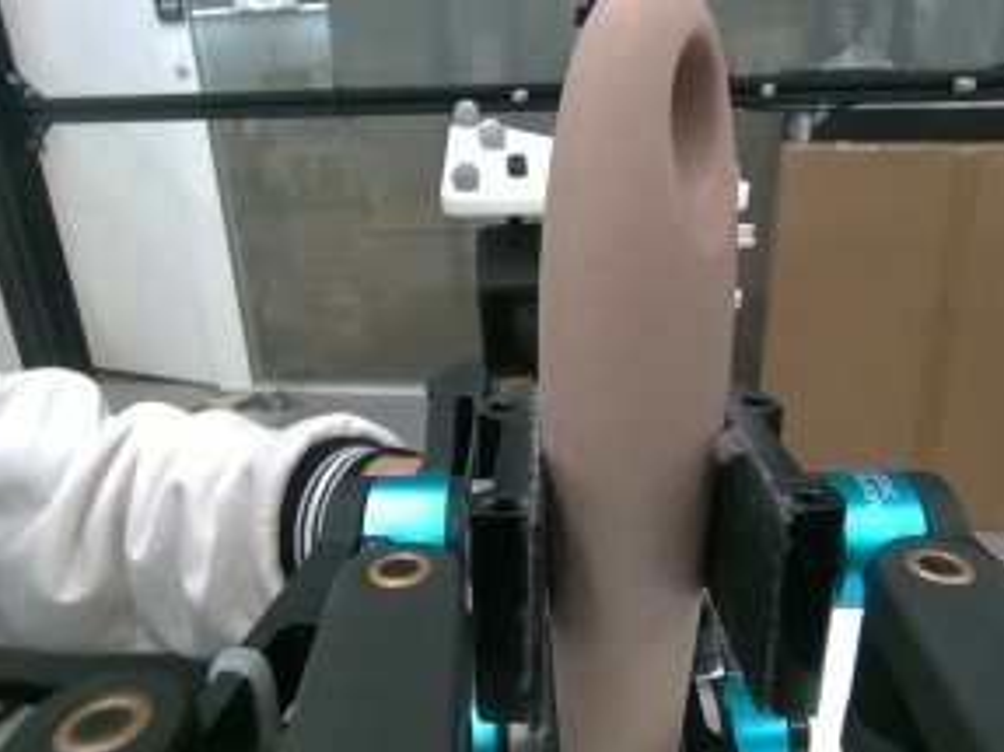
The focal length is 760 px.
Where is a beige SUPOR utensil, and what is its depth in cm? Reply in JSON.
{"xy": [641, 187], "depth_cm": 7.9}
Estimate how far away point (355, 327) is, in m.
2.721
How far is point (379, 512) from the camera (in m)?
0.082
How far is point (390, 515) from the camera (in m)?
0.082
